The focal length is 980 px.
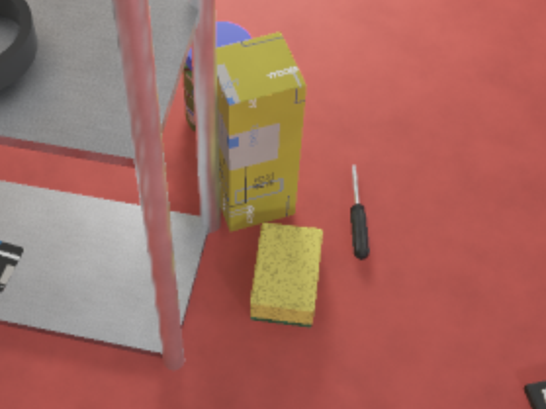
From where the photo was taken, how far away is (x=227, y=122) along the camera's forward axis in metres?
0.851

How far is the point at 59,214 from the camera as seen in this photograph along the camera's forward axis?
0.984 metres

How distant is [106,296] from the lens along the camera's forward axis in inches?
36.73

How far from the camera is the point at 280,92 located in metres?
0.837
